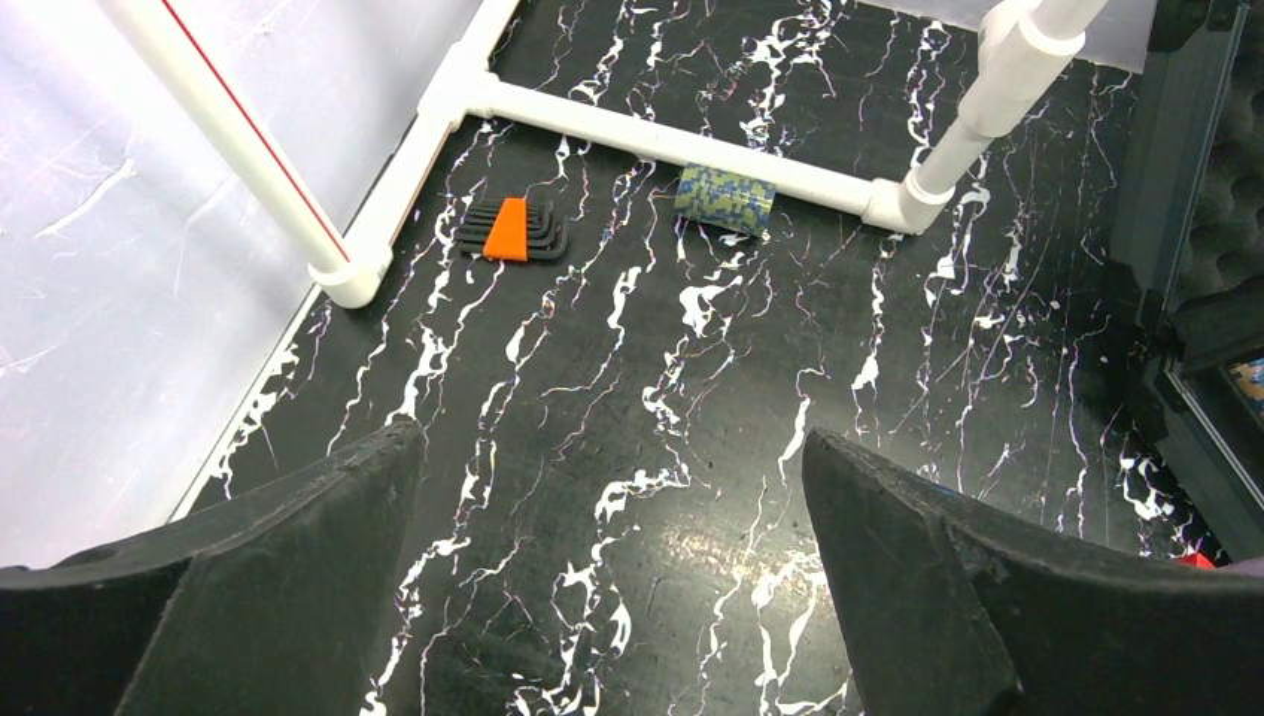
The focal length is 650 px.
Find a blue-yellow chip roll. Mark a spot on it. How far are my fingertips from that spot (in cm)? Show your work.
Where the fingertips would meet: at (610, 441), depth ~ 14.9 cm
Blue-yellow chip roll: at (726, 202), depth ~ 45.2 cm
Ahead = object depth - fingertip depth = 45.2 - 14.9 = 30.3 cm
Right of the fingertips ~ 7.7 cm
Down from the fingertips ~ -13.1 cm
Distance = sqrt(ahead**2 + right**2 + down**2) = sqrt(30.3**2 + 7.7**2 + (-13.1)**2) = 33.9 cm
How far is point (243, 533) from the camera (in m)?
0.083
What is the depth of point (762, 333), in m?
0.452
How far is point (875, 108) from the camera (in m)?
0.530
